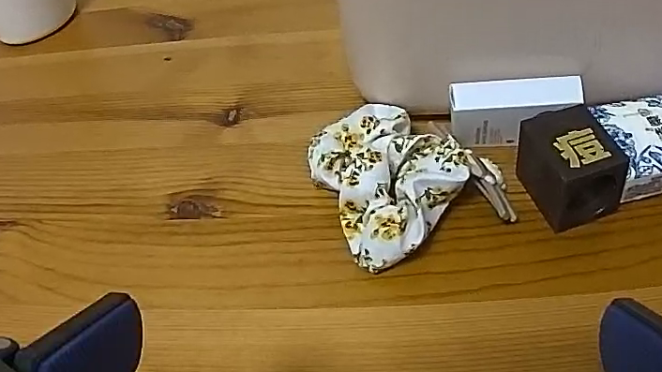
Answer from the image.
Left/right direction to push the floral scrunchie at pixel (387, 184) to the white box at pixel (514, 105): right.
In this photo, the way the floral scrunchie at pixel (387, 184) must go, left or right, to reach the dark brown cube at pixel (570, 166) is right.
the on-screen vertical direction for getting the white box at pixel (514, 105) to the dark brown cube at pixel (570, 166) is down
Vertical direction in the photo, the white box at pixel (514, 105) to the floral scrunchie at pixel (387, 184): down.
